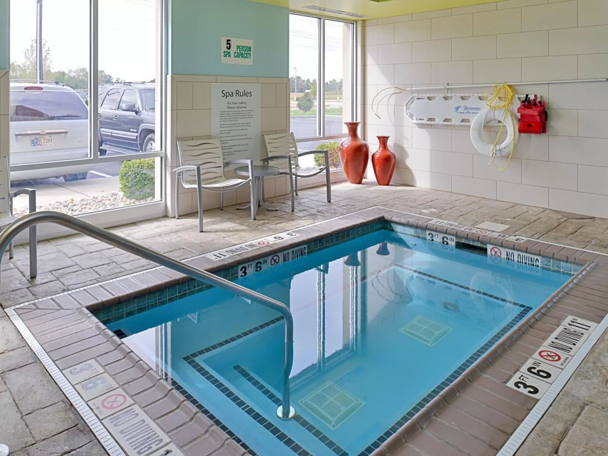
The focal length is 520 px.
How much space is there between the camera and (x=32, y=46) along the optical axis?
13.9ft

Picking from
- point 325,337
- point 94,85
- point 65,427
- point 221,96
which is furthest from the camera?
point 221,96

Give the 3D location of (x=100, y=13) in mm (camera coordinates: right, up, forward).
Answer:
(-1820, 1919, 4621)

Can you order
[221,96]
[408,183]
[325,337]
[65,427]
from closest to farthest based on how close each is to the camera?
[65,427] → [325,337] → [221,96] → [408,183]

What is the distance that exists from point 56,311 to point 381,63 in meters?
5.58

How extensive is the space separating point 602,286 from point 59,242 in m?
4.17

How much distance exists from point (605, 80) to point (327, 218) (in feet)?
10.0

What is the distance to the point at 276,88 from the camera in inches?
240

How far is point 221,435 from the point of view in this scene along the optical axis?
6.29 ft

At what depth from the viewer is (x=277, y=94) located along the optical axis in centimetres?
612

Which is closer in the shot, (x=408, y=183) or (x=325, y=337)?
(x=325, y=337)

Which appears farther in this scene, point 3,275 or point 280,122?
point 280,122

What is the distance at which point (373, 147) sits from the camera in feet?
24.4

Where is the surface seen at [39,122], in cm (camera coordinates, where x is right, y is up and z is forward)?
(-224, 89, 438)

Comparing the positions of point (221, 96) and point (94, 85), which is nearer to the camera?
point (94, 85)

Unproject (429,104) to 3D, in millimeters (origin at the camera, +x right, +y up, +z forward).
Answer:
(1598, 1571, 6616)

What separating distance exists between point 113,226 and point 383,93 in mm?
4141

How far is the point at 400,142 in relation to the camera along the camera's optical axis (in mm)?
7141

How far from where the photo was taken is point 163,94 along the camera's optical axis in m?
5.13

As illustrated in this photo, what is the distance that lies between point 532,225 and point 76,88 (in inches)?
173

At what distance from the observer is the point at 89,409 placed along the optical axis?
209 cm

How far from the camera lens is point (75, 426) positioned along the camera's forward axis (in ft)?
6.51

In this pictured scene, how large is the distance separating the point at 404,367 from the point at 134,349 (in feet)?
4.98
